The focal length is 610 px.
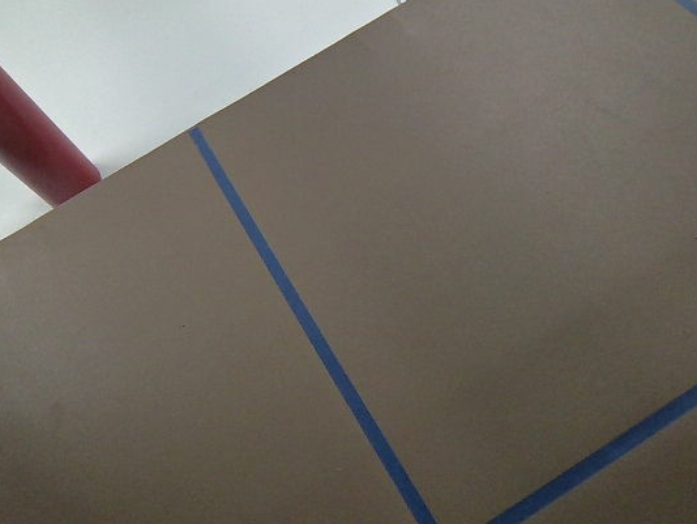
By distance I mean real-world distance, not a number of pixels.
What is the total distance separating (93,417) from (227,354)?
10.8cm

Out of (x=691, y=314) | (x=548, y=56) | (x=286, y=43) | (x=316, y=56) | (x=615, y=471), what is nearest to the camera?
(x=615, y=471)

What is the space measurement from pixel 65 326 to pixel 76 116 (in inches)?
13.69

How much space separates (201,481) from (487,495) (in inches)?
7.37

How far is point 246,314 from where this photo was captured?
452 mm

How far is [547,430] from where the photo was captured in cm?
38.4

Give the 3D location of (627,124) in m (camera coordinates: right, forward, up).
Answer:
(0.211, 0.469, 0.104)

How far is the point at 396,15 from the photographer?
0.556 meters

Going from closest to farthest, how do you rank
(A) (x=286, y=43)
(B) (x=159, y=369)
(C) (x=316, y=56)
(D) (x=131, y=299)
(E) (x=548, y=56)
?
(B) (x=159, y=369), (D) (x=131, y=299), (E) (x=548, y=56), (C) (x=316, y=56), (A) (x=286, y=43)

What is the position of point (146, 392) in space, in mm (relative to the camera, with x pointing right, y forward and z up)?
(-148, 438, -96)

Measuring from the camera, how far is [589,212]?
443 mm

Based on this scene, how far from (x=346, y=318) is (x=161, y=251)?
0.166 m

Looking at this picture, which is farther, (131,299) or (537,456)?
(131,299)

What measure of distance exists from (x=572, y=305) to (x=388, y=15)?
312 mm

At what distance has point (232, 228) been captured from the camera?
19.17 inches

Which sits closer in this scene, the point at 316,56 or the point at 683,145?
the point at 683,145

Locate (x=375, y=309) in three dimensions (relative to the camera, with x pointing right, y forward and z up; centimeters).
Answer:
(1.9, 43.8, -3.4)

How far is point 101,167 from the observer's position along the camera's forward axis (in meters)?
0.679

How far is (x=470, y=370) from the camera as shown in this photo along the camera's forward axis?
1.337 ft

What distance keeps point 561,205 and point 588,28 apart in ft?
0.565

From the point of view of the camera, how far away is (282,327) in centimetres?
44.3

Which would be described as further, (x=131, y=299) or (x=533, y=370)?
(x=131, y=299)

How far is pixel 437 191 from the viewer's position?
0.471 metres
